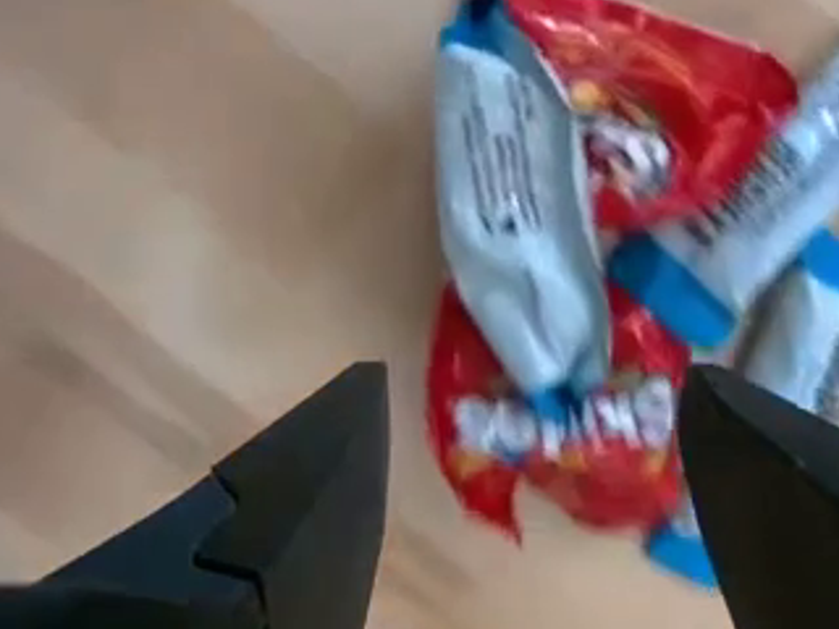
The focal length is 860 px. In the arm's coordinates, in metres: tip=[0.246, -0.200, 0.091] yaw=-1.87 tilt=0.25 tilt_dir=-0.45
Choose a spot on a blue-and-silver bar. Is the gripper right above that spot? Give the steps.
Blue-and-silver bar: pixel (517, 197)
Where the gripper would land: (515, 318)
Error right in the picture ≈ 0.001 m
Error up in the picture ≈ 0.025 m
Picture right, in the arm's axes = (cos(yaw), sin(yaw)) = (cos(-1.87), sin(-1.87)) = (-0.295, -0.956)
Picture up, in the arm's axes = (-sin(yaw), cos(yaw)) = (0.956, -0.295)
Move = error right * picture right + error up * picture up = 0.001 * (-0.295, -0.956) + 0.025 * (0.956, -0.295) = (0.024, -0.008) m
New position = tip + move = (0.246, -0.200) + (0.024, -0.008) = (0.270, -0.208) m
Distance to move = sqrt(0.024^2 + (-0.008)^2) = 0.025 m
Lined up (within 0.02 m)? 0.025 >= 0.02, so no
